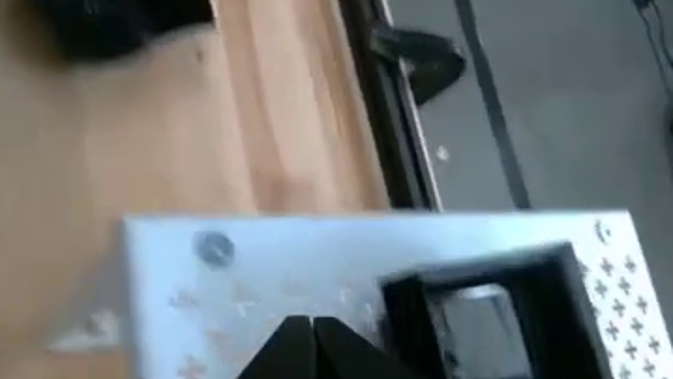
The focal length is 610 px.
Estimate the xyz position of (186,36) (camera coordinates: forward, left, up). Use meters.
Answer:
(0.344, 0.085, 0.086)

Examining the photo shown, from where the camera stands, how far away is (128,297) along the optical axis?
5.22 inches

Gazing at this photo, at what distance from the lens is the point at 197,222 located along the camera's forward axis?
5.57 inches

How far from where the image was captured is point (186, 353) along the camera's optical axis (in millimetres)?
133

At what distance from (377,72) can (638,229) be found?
7.137 feet

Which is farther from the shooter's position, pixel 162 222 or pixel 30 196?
pixel 30 196

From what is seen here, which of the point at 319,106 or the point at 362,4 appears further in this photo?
the point at 362,4

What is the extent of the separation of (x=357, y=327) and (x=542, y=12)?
247.0cm

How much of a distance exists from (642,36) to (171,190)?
2.902 metres

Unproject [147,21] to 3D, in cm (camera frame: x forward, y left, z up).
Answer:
(31.1, 9.8, 8.6)

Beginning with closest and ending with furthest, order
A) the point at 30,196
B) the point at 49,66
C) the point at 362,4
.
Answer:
the point at 30,196
the point at 49,66
the point at 362,4

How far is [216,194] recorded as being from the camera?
0.319 metres

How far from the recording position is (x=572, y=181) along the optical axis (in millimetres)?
2172

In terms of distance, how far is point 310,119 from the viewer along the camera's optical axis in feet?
1.225

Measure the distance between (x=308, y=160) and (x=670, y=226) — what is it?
241.5 cm

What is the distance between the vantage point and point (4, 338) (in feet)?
0.776

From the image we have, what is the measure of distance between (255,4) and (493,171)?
5.430 ft

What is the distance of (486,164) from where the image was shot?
194.5 cm

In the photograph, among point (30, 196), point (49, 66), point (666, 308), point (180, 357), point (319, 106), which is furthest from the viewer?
point (666, 308)

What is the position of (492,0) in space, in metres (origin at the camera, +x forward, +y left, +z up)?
(2.252, -0.528, 0.648)

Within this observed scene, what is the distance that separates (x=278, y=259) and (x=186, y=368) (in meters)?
0.035

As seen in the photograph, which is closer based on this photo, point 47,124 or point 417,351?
point 417,351

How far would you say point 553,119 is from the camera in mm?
2227
